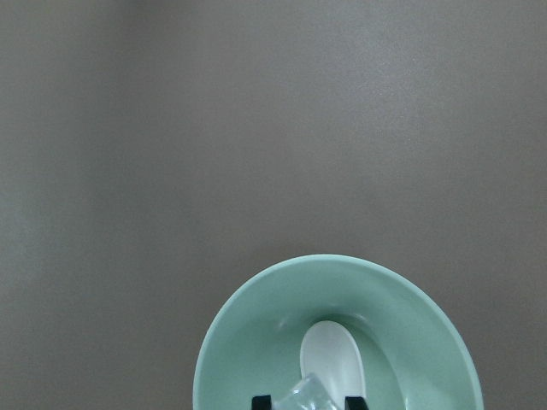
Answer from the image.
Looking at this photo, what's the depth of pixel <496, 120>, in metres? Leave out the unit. 0.255
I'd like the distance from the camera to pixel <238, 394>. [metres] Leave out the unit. 0.218
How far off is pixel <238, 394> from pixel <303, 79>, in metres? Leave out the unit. 0.216
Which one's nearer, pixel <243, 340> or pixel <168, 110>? pixel <243, 340>
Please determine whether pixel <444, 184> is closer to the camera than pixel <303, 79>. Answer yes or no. Yes
